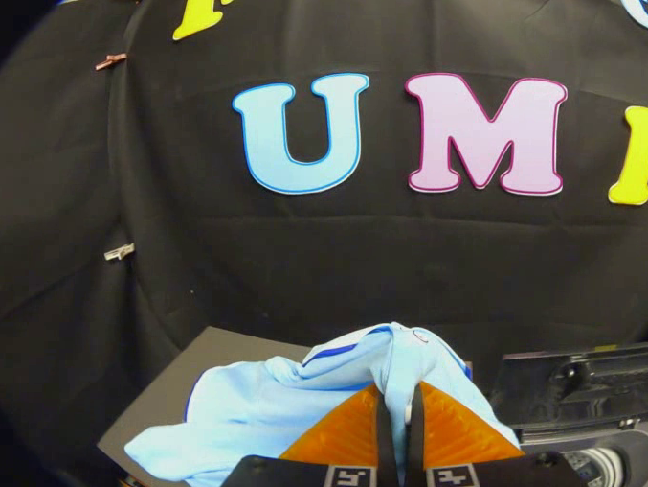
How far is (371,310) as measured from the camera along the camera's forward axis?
2.714 feet

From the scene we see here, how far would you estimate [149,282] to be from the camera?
0.92 m

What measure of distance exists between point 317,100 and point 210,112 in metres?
0.30

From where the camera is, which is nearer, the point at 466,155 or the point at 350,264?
the point at 466,155

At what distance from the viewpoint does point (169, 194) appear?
0.86 meters

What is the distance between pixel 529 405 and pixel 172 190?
102.2cm

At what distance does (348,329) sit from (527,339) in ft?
1.78

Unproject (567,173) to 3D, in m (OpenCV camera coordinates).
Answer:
(0.536, -0.191, 0.520)

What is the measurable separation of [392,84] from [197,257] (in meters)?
0.79

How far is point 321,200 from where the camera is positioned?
73.6cm

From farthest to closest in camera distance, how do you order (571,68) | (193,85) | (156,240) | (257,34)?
(156,240), (193,85), (257,34), (571,68)

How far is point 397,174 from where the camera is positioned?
0.66 metres

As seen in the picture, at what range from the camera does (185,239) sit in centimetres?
91.7

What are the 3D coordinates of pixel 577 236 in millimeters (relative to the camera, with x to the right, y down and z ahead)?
(611, -22, 566)

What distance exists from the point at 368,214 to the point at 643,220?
2.478 ft

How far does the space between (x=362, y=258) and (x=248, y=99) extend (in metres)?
0.55

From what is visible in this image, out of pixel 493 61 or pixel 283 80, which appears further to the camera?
pixel 283 80

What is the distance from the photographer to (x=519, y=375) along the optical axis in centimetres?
28.7

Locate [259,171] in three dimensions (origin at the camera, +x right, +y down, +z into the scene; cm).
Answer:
(-16.8, -20.2, 74.4)

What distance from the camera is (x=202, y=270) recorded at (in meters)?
0.95

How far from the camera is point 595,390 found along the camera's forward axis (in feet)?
0.77

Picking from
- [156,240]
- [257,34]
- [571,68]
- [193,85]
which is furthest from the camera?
[156,240]

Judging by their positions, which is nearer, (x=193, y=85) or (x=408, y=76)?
(x=408, y=76)
